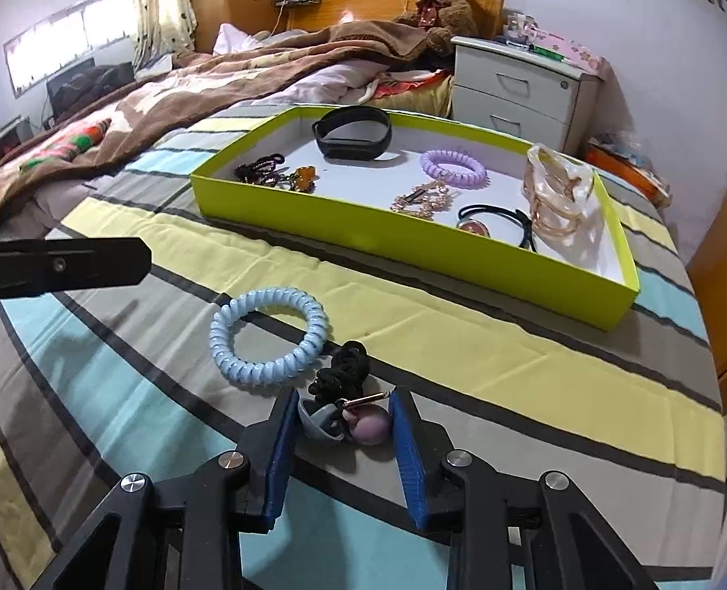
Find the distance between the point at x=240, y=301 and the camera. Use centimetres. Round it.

~15 cm

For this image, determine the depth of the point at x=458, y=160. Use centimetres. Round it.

~25 cm

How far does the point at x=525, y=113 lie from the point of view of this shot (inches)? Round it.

~30 in

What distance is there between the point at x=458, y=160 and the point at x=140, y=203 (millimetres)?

~275 mm

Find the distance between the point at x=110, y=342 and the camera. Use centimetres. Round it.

~14 cm

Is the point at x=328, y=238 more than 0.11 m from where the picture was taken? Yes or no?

yes

